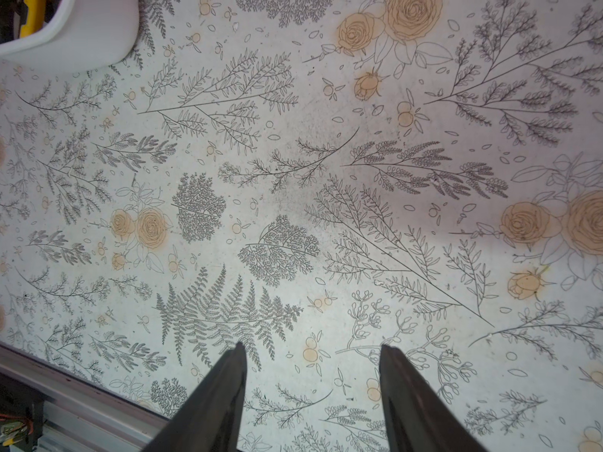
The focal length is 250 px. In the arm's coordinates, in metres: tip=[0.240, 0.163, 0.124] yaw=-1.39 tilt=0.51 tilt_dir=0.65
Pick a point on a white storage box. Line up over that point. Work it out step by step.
White storage box: at (87, 38)
Going straight down, the gripper lands at: (346, 286)
Error right in the image ≈ -0.221 m
Error up in the image ≈ 0.196 m
Image right, in the arm's axes = (cos(yaw), sin(yaw)) = (cos(-1.39), sin(-1.39)) = (0.180, -0.984)
Image up, in the arm's axes = (-sin(yaw), cos(yaw)) = (0.984, 0.180)
Move = error right × image right + error up × image up = -0.221 × (0.180, -0.984) + 0.196 × (0.984, 0.180) = (0.153, 0.253) m
Goal = tip + move = (0.240, 0.163) + (0.153, 0.253) = (0.393, 0.416) m
Distance to move = √(0.153² + 0.253²) = 0.296 m
Already lined up (within 0.02 m)? 0.296 ≥ 0.02, so no
